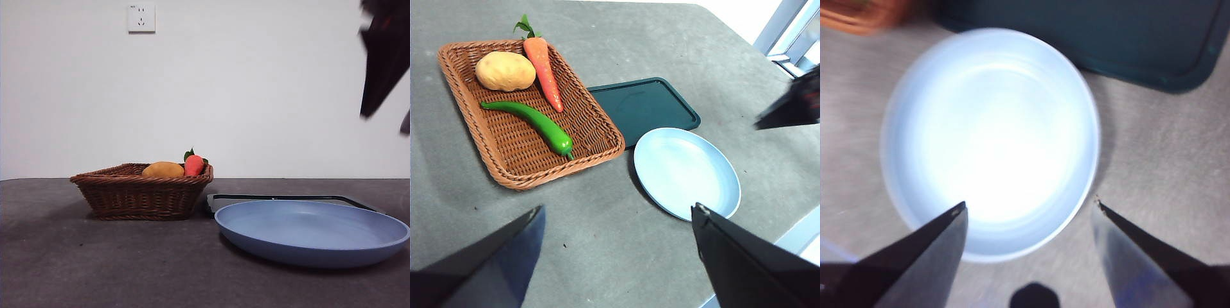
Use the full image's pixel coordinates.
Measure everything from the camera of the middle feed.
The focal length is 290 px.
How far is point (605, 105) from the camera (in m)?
0.578
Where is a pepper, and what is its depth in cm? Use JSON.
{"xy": [530, 118], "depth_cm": 44.9}
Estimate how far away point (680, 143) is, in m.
0.572
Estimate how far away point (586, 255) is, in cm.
38.0
